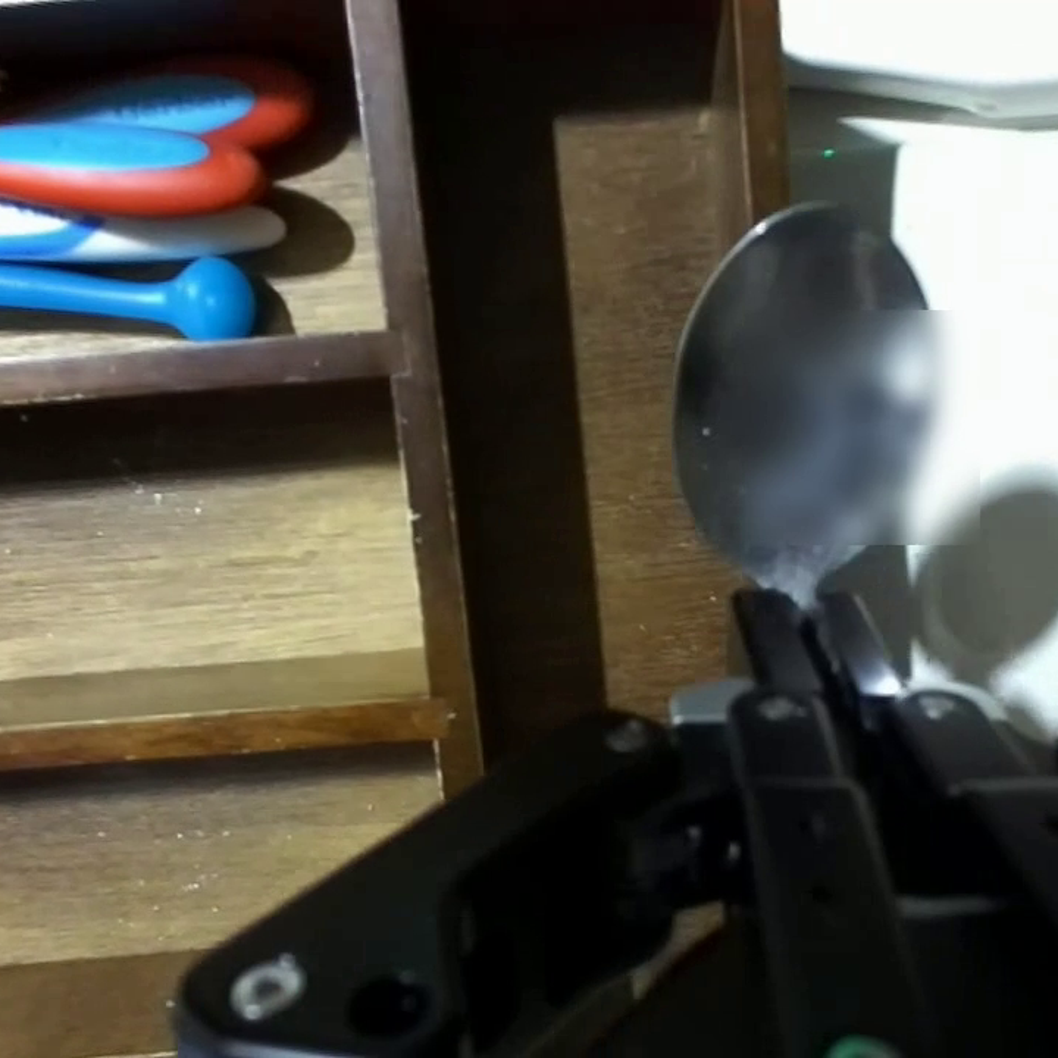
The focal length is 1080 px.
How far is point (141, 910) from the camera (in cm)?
26.0
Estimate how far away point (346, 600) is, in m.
0.252
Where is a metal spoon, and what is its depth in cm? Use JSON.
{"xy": [807, 397], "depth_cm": 17.2}
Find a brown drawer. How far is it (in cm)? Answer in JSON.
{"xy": [756, 118], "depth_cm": 19.9}
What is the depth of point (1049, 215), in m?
0.252
